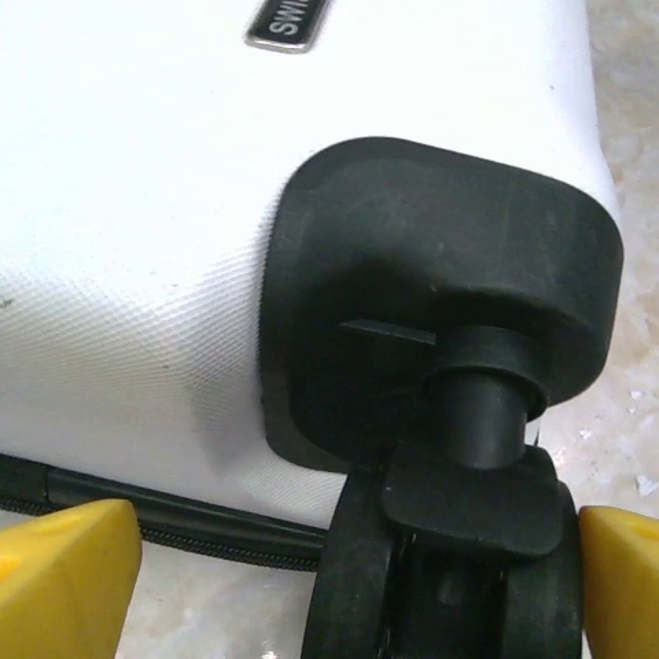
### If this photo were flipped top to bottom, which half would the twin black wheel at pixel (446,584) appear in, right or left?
right

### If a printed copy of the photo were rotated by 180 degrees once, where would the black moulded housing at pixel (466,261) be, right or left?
left

